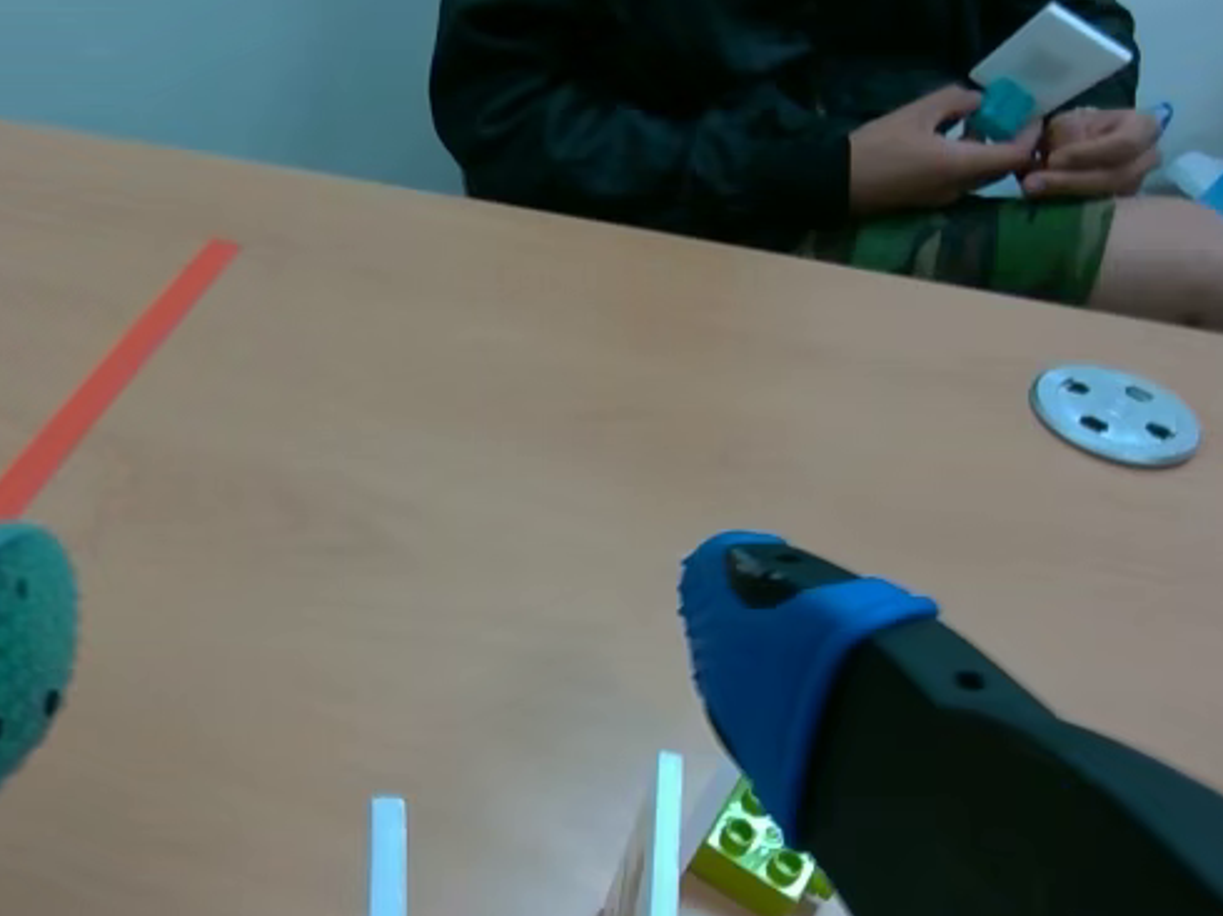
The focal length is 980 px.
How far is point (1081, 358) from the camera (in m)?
0.516
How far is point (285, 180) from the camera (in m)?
0.595
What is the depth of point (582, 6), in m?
0.699
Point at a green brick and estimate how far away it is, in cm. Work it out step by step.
Location: (747, 859)
Edges: (717, 824), (790, 912)
Size in pixels = sqrt((790 - 717)^2 + (912 - 824)^2) = 114 px
True size ≈ 3.3 cm
Depth = focal length * true size / size in pixels = 980 * 3.3 / 114 = 28.4 cm
